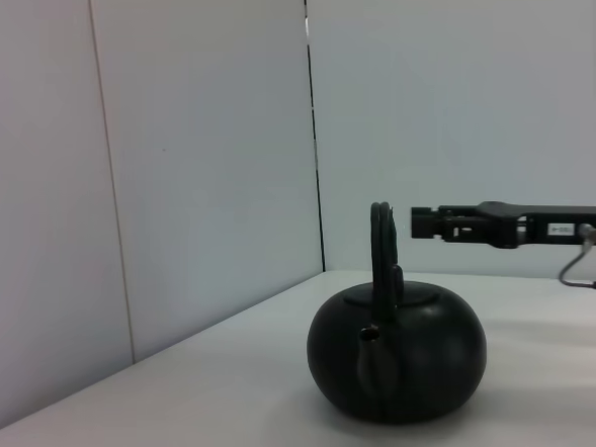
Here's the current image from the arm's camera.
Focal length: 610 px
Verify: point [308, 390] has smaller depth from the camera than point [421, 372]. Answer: No
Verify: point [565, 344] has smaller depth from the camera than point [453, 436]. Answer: No
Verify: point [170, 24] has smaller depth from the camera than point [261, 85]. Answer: Yes
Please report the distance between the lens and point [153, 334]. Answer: 65.6 centimeters
